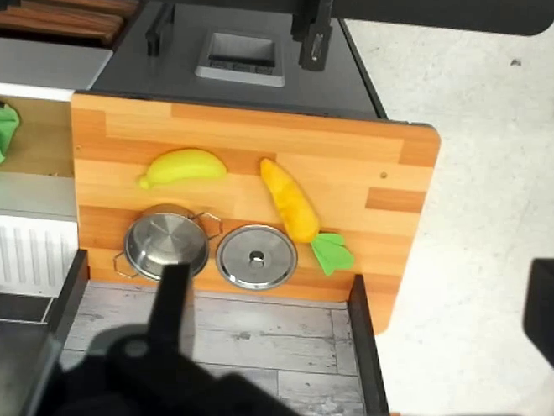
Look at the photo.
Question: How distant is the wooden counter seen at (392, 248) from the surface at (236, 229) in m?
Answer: 0.187

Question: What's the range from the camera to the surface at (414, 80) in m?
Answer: 1.201

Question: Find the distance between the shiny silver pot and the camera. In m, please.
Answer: 0.732

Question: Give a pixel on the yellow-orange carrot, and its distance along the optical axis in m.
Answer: (289, 202), 0.687 metres

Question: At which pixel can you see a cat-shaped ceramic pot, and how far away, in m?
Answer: No cat-shaped ceramic pot in this image.

